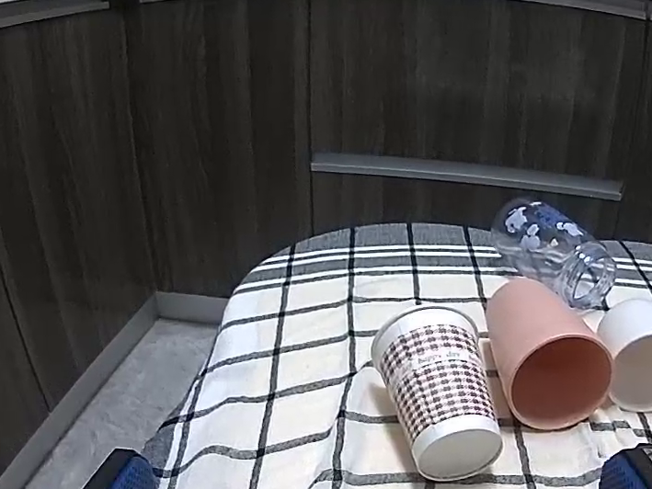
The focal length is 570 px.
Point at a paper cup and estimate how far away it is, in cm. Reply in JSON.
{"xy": [427, 351], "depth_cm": 33.0}
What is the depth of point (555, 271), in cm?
47.3
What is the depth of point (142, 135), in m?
1.057
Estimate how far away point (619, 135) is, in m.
0.916
